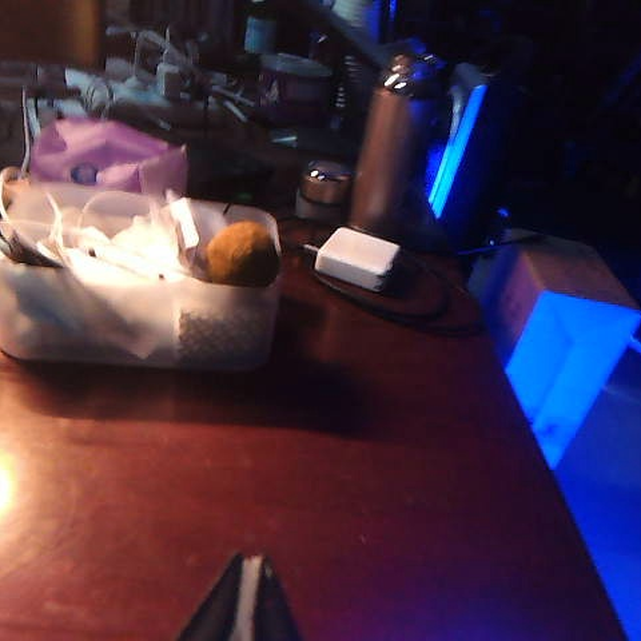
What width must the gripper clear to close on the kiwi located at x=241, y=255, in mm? 58 mm
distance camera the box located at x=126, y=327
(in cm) 47.2 cm
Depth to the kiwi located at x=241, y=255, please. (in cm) 46.2 cm
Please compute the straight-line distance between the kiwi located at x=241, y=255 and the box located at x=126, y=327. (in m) 0.106 m
